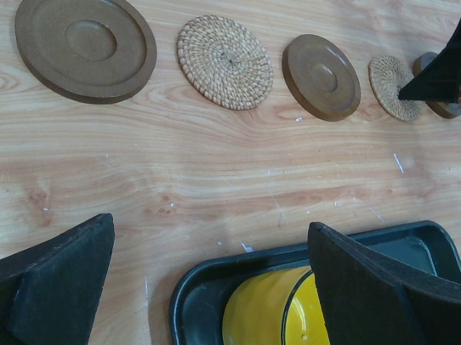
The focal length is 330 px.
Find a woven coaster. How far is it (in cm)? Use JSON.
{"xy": [225, 63], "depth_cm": 33.0}
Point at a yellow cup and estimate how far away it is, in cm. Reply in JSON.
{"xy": [275, 332], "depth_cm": 18.9}
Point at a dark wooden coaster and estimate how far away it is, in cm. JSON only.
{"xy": [88, 45], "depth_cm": 27.2}
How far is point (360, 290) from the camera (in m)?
0.10
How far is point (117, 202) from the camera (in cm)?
25.1
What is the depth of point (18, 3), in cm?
26.3
